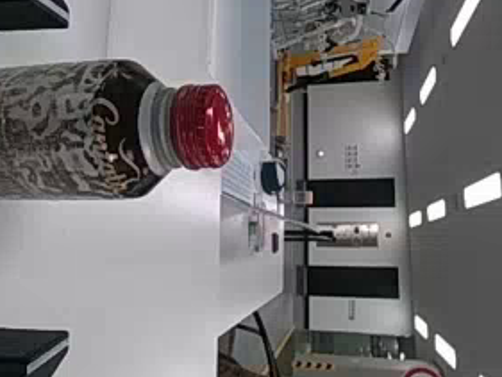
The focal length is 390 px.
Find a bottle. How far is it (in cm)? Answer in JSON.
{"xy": [54, 131], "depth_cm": 15.4}
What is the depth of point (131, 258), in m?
0.346
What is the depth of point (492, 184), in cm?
427.3
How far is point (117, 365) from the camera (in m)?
0.317
